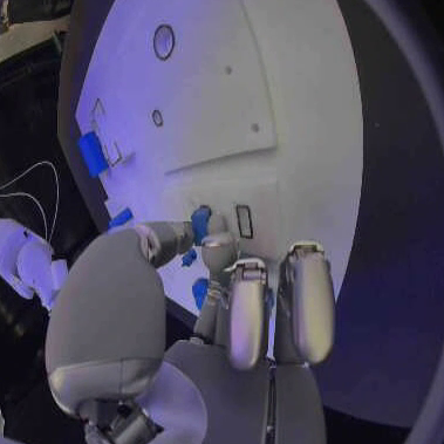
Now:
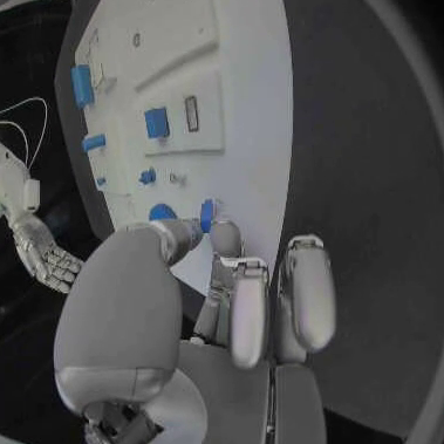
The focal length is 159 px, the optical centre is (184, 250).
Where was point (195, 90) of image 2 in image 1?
[248, 199]
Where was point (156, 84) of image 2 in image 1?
[192, 174]
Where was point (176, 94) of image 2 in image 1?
[223, 195]
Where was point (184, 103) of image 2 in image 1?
[234, 209]
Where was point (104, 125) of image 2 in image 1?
[129, 200]
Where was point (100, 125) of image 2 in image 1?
[123, 199]
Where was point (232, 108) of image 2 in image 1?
[292, 218]
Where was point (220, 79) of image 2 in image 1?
[278, 185]
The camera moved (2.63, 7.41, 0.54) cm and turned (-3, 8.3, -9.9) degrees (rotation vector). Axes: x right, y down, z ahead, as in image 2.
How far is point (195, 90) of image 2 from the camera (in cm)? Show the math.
In image 1: (248, 199)
Lens distortion: too large to triangulate
Depth ≈ 10.2 cm
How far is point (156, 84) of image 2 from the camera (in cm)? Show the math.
In image 1: (192, 174)
Lens distortion: too large to triangulate
Depth ≈ 12.7 cm
